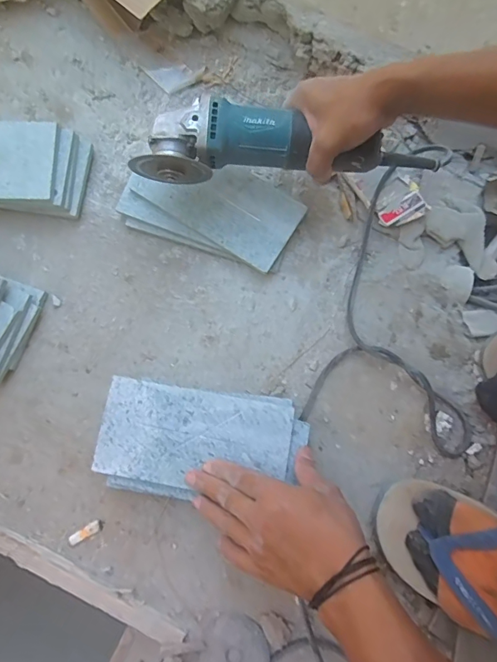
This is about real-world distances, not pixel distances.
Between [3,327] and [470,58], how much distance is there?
0.520 metres

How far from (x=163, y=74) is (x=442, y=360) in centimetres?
51.3

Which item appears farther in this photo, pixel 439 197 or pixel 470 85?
pixel 439 197

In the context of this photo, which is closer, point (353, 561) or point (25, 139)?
point (353, 561)

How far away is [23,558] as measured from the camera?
505 mm

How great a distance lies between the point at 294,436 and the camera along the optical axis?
0.489m

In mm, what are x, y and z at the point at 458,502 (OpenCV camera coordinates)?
(220, 177, 485)

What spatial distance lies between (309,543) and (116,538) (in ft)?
0.820

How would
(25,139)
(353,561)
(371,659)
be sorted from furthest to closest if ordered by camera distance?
1. (25,139)
2. (353,561)
3. (371,659)

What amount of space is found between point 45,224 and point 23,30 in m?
0.282

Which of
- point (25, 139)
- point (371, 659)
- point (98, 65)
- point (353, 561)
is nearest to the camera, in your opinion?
point (371, 659)

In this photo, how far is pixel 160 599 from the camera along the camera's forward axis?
515 mm

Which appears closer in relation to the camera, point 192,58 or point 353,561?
point 353,561

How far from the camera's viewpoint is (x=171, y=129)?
42.0 centimetres

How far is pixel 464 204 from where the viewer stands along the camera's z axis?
53.4 cm

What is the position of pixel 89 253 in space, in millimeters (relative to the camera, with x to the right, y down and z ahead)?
(-200, -100, 544)

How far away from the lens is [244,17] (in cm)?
53.6

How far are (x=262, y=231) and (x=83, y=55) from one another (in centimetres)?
35.1

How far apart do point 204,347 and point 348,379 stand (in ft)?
0.582

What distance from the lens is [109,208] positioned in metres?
0.551

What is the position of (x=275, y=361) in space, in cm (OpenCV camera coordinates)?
(3.2, 3.4, 53.9)

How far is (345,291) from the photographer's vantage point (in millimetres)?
541

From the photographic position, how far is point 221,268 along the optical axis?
0.545 meters
